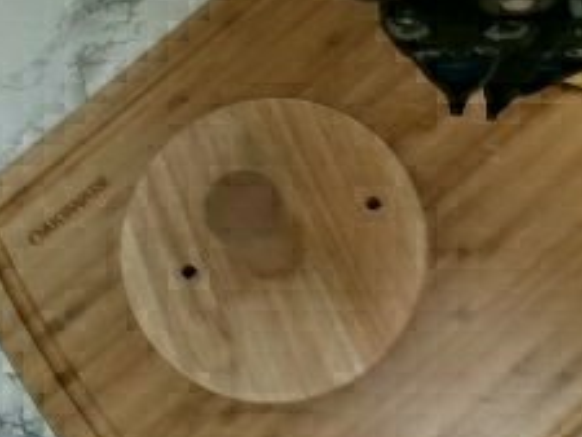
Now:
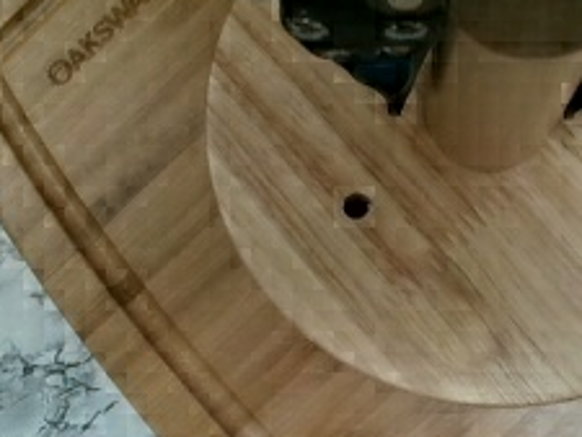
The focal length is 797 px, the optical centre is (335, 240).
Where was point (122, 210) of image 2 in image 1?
[68, 326]
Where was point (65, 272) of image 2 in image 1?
[30, 365]
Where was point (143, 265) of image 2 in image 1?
[78, 361]
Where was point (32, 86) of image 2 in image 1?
[18, 245]
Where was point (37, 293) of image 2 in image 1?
[10, 374]
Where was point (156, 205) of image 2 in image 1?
[90, 325]
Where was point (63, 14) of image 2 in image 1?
[41, 199]
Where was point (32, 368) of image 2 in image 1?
[3, 422]
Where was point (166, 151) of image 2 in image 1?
[99, 291]
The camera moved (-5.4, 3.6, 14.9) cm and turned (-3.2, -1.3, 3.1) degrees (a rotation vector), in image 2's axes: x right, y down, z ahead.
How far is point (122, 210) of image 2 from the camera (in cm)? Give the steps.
Match in image 1: (68, 326)
Lens distortion: small
Corrected for the turn = (68, 326) rotated by (3.2, 1.3, -3.1) degrees = (93, 294)
Disparity in y = 294 - 210 = 84 px
Pixels from centre = 294 - 240 = 54 px
Depth = (focal length * move down - pixels from centre * move ahead) / disparity = (797 * 3.6 - 54 * 14.9) / 84 = (2869.2 - 804.6) / 84 = 2064.6 / 84 = 24.6 cm
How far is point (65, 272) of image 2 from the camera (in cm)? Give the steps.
Match in image 1: (30, 365)
Lens distortion: small
Corrected for the turn = (30, 365) rotated by (3.2, 1.3, -3.1) degrees = (59, 334)
Disparity in y = 334 - 272 = 62 px
Pixels from centre = 334 - 240 = 94 px
Depth = (focal length * move down - pixels from centre * move ahead) / disparity = (797 * 3.6 - 94 * 14.9) / 62 = (2869.2 - 1400.6) / 62 = 1468.6 / 62 = 23.7 cm
